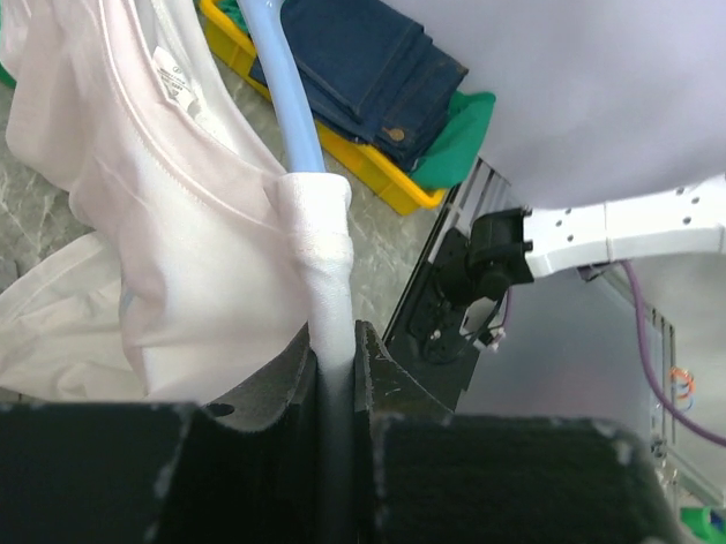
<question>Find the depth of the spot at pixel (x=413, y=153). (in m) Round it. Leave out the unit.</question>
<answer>0.62</answer>
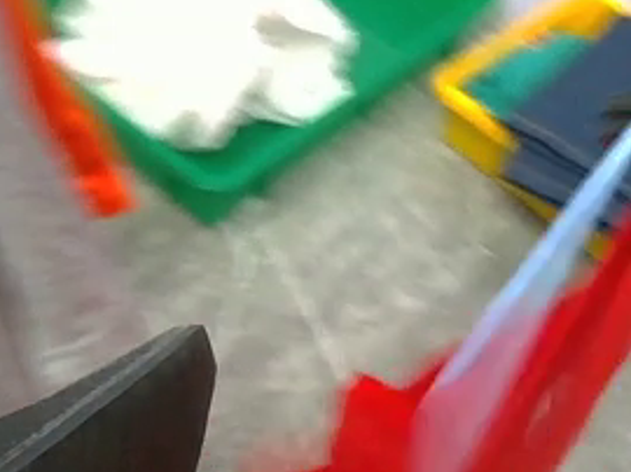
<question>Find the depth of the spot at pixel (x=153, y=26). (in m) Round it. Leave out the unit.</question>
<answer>0.69</answer>
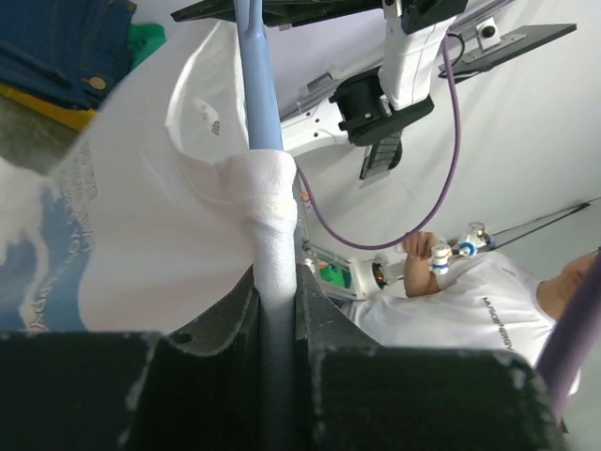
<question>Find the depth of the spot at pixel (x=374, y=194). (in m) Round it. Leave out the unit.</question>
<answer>1.48</answer>
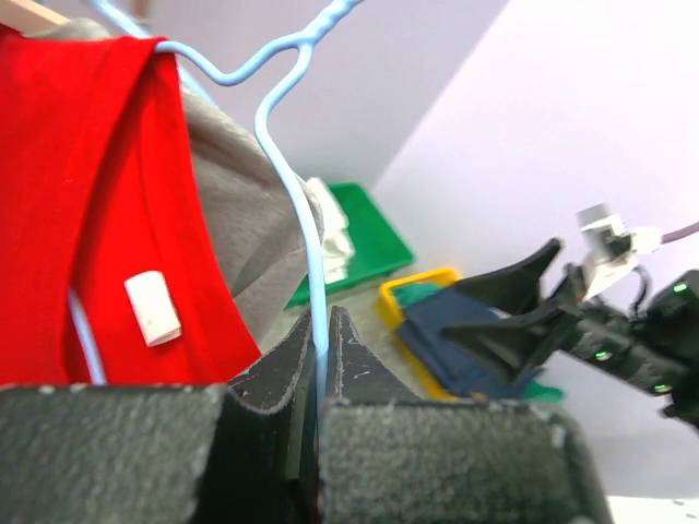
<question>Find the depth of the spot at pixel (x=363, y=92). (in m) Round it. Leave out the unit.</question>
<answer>0.83</answer>
